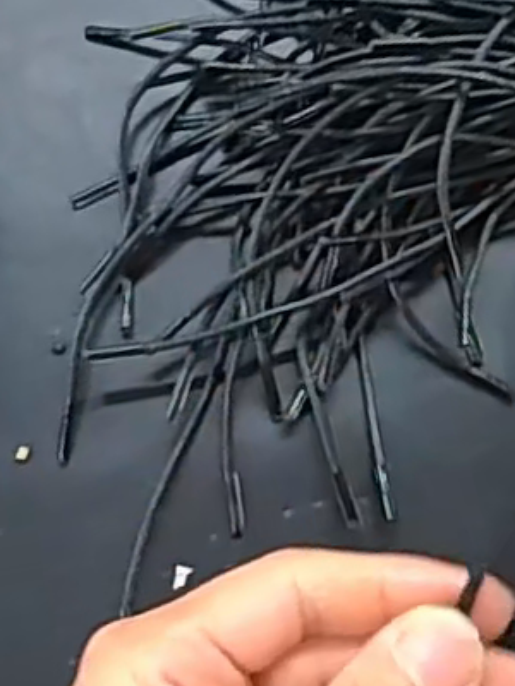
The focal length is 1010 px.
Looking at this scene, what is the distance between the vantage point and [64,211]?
29.1cm

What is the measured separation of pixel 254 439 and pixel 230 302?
3.8cm

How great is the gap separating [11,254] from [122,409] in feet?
0.18

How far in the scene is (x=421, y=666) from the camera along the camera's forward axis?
19.7 cm

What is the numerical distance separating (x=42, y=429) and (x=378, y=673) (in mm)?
118

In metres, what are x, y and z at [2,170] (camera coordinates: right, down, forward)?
(-0.076, -0.051, 0.292)

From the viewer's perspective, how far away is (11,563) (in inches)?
10.51

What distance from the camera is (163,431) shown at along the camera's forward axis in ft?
0.92

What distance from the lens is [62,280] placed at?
0.28 meters

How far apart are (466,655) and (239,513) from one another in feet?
0.29

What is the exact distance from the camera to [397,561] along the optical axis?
20.9 centimetres

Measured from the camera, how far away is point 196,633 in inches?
7.74

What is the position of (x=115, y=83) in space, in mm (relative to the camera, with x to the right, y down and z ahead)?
(-43, -79, 298)

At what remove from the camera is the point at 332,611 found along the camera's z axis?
8.06 inches

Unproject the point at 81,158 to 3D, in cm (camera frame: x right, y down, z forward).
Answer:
(-5.3, -5.5, 29.5)

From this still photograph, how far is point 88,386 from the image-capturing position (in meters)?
0.28
